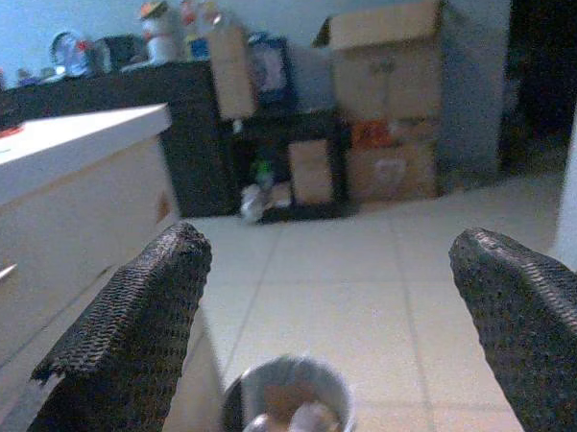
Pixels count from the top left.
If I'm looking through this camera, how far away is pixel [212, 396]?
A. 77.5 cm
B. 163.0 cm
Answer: A.
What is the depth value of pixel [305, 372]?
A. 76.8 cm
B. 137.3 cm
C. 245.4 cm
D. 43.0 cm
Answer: A.
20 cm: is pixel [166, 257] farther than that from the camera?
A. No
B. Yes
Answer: A.
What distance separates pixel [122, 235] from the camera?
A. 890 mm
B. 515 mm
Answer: B.
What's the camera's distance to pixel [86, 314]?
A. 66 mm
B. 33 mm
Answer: A.
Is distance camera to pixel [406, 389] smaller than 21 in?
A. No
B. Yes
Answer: A.
